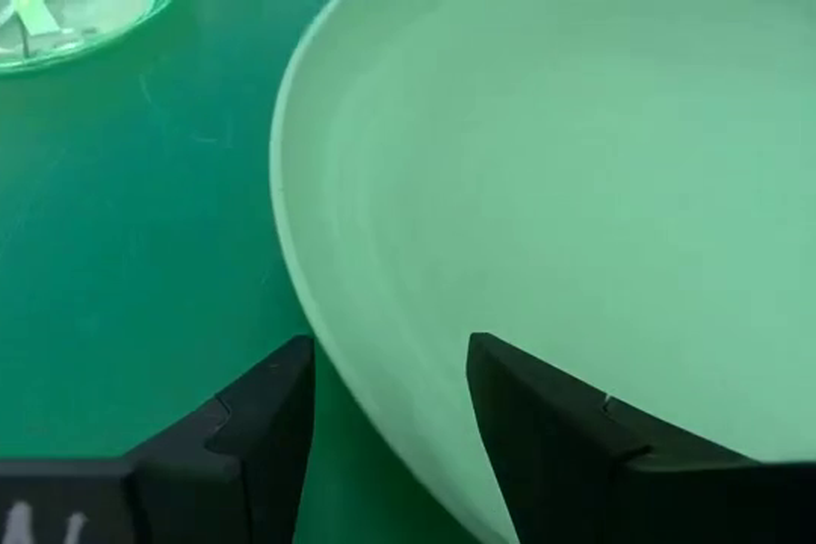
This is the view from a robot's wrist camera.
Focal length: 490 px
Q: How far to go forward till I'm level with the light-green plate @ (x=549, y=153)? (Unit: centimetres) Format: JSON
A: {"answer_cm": 7.9}
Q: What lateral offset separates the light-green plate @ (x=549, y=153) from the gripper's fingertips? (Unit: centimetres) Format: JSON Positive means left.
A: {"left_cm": -6.2}
